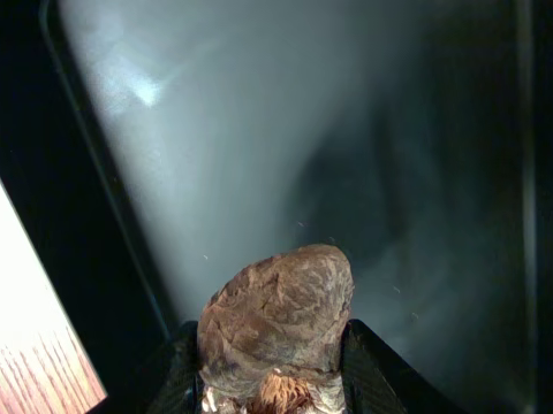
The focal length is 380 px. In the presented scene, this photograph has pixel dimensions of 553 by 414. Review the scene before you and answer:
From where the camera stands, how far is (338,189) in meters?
0.152

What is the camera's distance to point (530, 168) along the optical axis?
15.3 centimetres

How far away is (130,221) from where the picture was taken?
0.151 meters

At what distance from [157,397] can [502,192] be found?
0.153m

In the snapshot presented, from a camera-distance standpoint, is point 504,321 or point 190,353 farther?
point 504,321

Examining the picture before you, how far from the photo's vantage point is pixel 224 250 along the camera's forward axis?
157 millimetres

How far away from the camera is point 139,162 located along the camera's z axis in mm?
144

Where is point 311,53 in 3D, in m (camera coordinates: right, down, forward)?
(0.013, -0.056, 0.135)

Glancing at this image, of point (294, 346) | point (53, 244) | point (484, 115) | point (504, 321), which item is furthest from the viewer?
point (504, 321)

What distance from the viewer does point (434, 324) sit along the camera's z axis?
0.175 metres

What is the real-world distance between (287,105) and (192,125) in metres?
0.036

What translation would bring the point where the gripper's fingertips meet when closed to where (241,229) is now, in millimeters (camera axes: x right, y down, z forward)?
(-13, -25, 60)

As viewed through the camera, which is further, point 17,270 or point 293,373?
point 17,270

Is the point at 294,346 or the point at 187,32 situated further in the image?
the point at 187,32

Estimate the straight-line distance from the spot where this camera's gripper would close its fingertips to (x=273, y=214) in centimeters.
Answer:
6.6

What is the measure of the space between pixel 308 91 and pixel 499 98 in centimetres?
7.5

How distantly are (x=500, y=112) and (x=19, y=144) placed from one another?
17.2cm

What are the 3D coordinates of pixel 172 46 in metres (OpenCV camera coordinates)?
(-0.037, -0.057, 0.132)

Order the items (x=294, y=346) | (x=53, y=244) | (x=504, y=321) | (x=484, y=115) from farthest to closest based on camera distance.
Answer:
(x=504, y=321) → (x=484, y=115) → (x=53, y=244) → (x=294, y=346)

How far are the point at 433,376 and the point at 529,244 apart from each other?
0.258 feet

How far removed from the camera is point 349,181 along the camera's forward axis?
5.95 inches

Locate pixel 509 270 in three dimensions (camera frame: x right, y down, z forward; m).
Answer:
(0.106, 0.029, 0.169)

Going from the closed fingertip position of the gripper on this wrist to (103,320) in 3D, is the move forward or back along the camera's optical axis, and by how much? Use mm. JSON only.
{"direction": "forward", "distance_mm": 37}

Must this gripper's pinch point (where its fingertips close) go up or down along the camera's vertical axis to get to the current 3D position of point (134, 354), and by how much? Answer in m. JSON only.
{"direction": "down", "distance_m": 0.023}

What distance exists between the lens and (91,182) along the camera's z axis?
140mm

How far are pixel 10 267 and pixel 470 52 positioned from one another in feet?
0.660

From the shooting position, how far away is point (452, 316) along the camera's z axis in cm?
17.4
